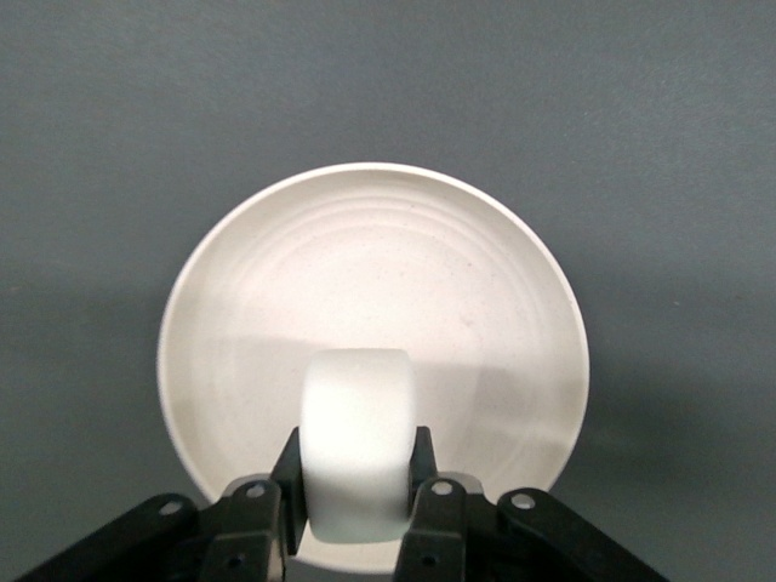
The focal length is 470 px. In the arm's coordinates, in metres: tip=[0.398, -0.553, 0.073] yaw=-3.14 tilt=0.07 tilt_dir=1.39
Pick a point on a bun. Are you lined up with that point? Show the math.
Bun: at (358, 443)
Spot straight below the gripper: (362, 473)
Error right in the picture ≈ 0.001 m
Error up in the picture ≈ 0.021 m
Picture right, in the arm's axes = (cos(yaw), sin(yaw)) = (cos(-3.14), sin(-3.14)) = (-1.000, -0.002)
Picture up, in the arm's axes = (-sin(yaw), cos(yaw)) = (0.002, -1.000)
Move = error right × picture right + error up × picture up = 0.001 × (-1.000, -0.002) + 0.021 × (0.002, -1.000) = (-0.001, -0.021) m
New position = tip + move = (0.398, -0.553) + (-0.001, -0.021) = (0.397, -0.574) m
Length of the move = √((-0.001)² + (-0.021)²) = 0.021 m
Lined up (within 0.02 m)? 0.021 ≥ 0.02, so no
